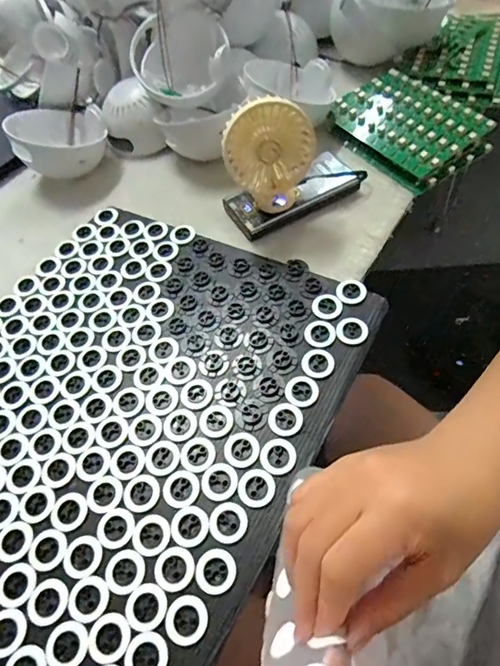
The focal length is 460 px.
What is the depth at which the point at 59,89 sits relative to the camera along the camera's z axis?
0.610 metres

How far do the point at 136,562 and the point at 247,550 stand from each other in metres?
0.082

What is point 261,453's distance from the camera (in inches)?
14.40

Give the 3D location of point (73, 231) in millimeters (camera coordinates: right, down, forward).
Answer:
(-204, -117, 541)

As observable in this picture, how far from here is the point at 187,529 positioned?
342 mm

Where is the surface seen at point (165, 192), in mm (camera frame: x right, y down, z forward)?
(-107, -178, 588)

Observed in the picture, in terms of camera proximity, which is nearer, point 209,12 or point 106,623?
point 106,623

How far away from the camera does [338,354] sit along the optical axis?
0.409 meters

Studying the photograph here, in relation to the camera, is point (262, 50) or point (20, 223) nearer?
point (20, 223)

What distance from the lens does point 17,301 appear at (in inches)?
19.41

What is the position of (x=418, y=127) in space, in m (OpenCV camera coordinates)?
(0.202, -0.246, 0.548)

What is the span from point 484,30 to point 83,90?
55.7cm

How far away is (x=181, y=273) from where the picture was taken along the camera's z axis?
487 millimetres

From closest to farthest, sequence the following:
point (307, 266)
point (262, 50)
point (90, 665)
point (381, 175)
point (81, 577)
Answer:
point (90, 665) → point (81, 577) → point (307, 266) → point (381, 175) → point (262, 50)

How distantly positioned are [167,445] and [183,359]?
83 millimetres

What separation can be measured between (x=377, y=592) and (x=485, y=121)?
1.762 ft

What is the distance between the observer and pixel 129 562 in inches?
13.18

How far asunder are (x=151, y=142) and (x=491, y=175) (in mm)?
428

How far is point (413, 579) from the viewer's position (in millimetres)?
199

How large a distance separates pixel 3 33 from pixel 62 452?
2.298 feet

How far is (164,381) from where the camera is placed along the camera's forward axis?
41.4 centimetres

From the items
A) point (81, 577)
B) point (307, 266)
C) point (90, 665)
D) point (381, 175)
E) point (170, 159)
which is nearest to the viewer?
point (90, 665)

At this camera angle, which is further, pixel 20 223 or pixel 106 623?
pixel 20 223
